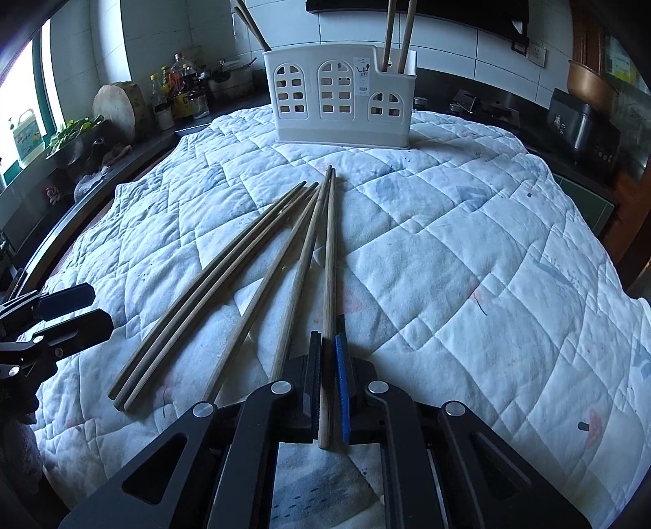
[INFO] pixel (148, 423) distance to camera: 0.099 metres
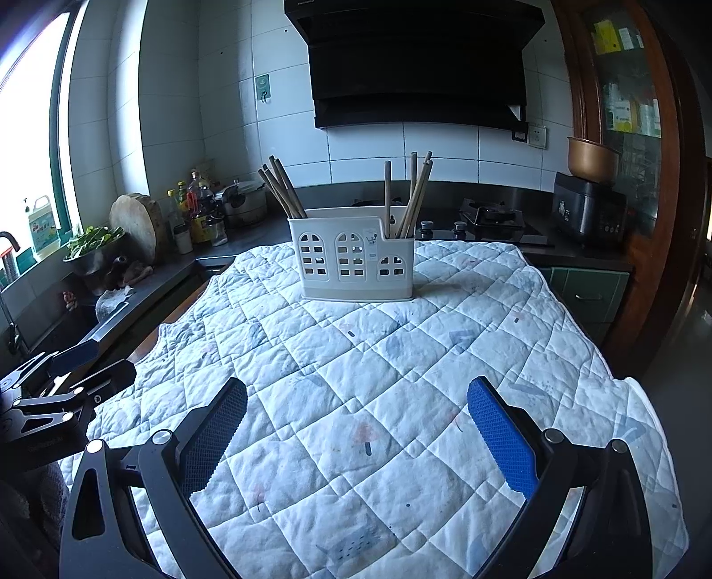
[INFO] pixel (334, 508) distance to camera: 0.178 metres
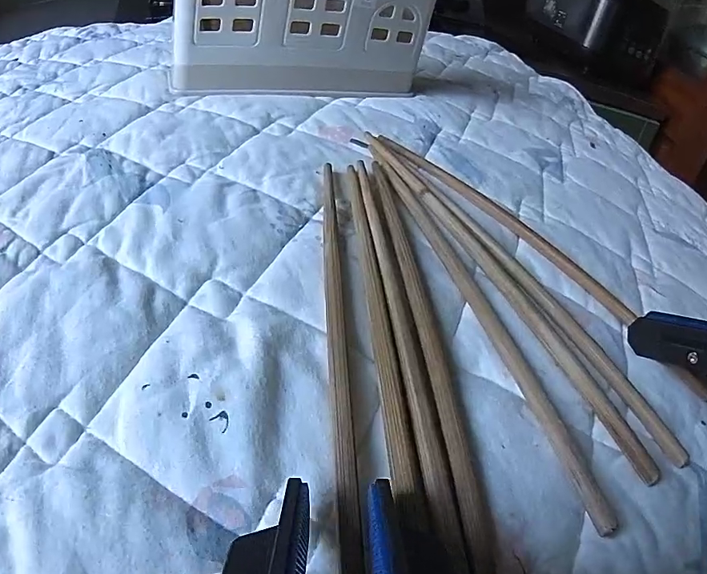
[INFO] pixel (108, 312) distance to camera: 0.163 metres
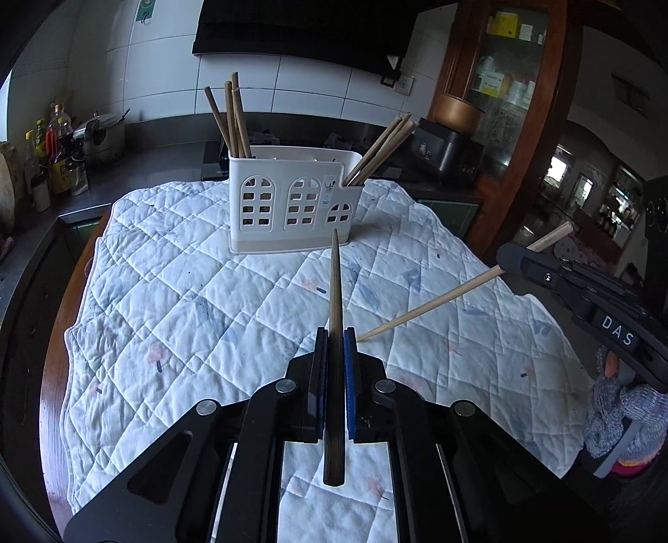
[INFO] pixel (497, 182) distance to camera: 0.951 metres
